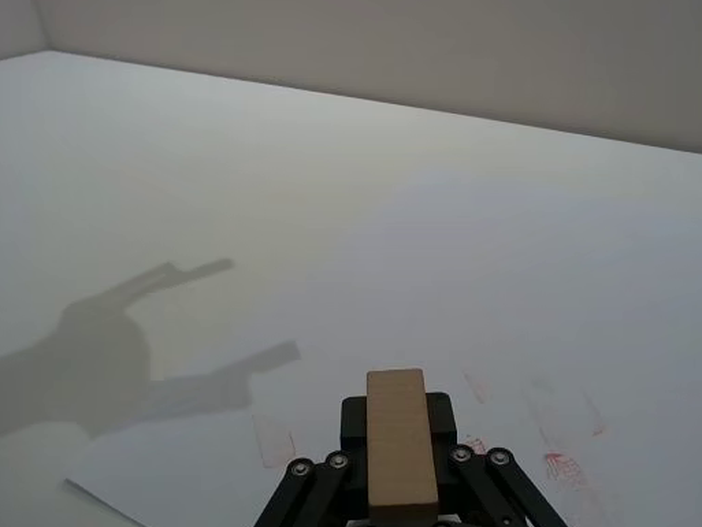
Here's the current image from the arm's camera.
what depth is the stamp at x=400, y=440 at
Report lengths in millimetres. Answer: 145 millimetres
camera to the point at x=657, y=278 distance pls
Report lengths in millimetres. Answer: 266 millimetres
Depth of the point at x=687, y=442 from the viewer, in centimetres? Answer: 18.4 centimetres
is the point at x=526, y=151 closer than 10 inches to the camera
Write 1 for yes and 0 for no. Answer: 0
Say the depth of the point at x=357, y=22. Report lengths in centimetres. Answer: 50.9 centimetres
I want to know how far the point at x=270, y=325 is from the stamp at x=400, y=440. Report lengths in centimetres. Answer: 12.0 centimetres
